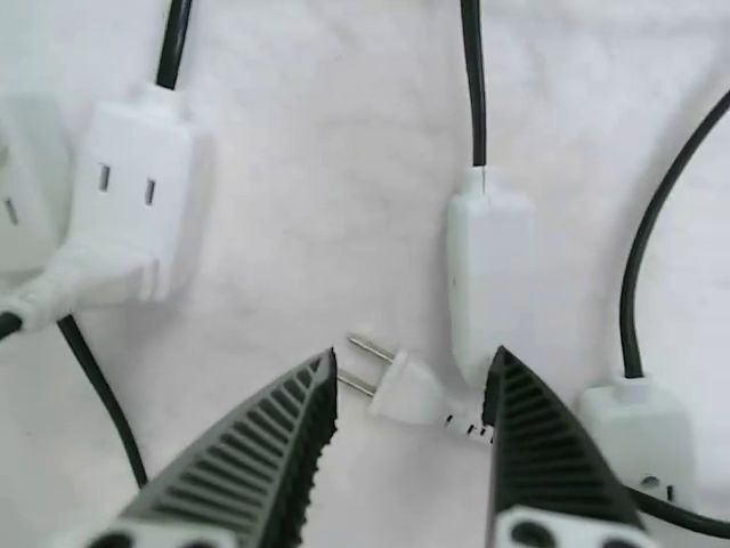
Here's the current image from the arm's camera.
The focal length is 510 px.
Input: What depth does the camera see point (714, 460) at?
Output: 18.5 centimeters
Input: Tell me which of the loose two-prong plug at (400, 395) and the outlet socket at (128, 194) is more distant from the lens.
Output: the loose two-prong plug
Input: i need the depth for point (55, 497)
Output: 19.7 centimeters
